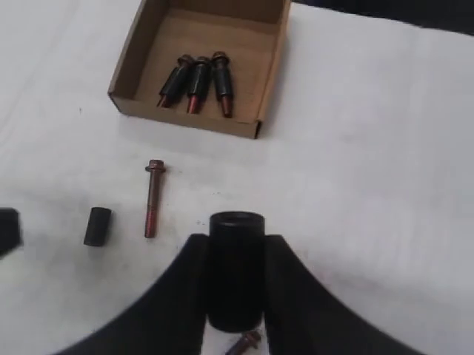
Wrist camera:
To fit around the loose sleeve at pixel [97, 227], the fingers should spread 1.8 cm.
The depth of the box at pixel [270, 74] is 36.2 cm.
The true length of the loose sleeve at pixel [97, 227], not its pixel size, is 3.5 cm.
Of the loose bolt at pixel [152, 200] and the held sleeve at pixel [235, 270], the one in front from the camera's view is the held sleeve.
